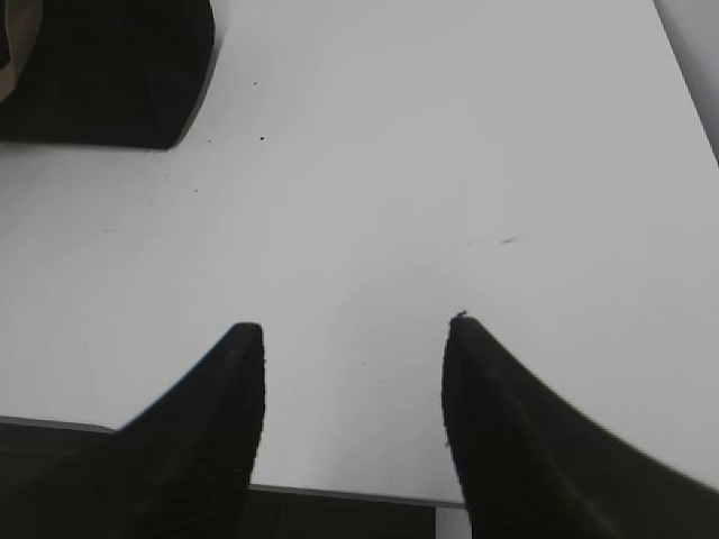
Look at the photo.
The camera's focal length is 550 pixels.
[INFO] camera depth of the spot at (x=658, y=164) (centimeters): 46
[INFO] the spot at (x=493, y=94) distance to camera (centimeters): 50
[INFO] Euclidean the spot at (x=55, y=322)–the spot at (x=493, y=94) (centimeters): 39
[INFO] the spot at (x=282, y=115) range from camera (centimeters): 47
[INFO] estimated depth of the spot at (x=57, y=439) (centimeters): 33
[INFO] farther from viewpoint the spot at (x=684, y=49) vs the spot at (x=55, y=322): spot at (x=684, y=49)
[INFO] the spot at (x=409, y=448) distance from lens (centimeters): 33
